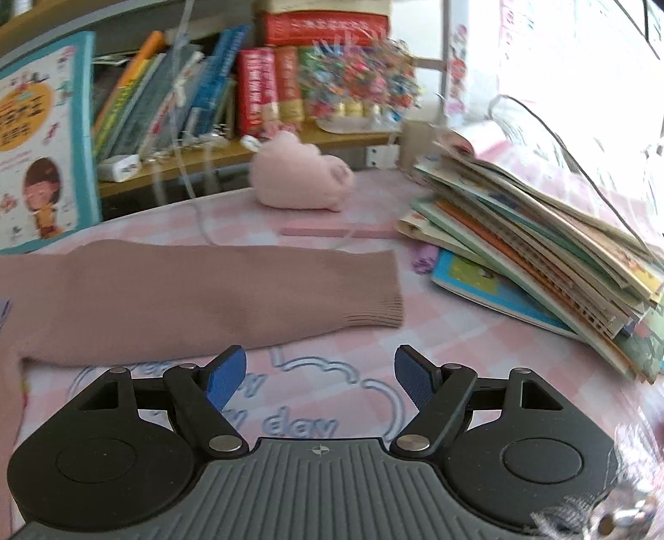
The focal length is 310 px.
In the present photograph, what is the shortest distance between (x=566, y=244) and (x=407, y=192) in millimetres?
227

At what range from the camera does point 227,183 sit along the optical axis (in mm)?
407

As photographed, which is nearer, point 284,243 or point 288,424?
point 288,424

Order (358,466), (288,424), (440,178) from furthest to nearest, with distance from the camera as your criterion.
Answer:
(440,178) → (288,424) → (358,466)

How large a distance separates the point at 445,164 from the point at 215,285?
243mm

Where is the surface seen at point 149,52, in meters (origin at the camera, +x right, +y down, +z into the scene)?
(-0.250, -0.307, 0.314)

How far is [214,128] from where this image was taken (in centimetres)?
41.8

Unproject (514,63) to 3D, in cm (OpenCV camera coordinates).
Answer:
(61.3, -67.9, 76.1)

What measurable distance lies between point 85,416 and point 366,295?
19.0cm

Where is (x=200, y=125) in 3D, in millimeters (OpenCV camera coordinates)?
(-193, -216, 413)

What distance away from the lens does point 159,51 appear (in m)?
0.330

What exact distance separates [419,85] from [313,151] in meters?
0.284

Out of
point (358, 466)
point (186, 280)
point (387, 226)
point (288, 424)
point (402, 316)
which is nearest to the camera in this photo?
point (358, 466)

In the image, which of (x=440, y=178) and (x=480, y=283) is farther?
(x=440, y=178)

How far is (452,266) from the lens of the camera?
0.246 m

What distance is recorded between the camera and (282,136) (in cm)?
31.5

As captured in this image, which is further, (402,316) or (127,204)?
(127,204)

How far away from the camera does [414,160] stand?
1.411 feet

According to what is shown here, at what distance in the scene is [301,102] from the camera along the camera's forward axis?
50.2 centimetres

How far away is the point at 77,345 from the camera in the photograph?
171mm

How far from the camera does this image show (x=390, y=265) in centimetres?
24.4

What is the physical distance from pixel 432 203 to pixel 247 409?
0.242 meters

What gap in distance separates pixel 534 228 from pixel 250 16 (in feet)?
1.864
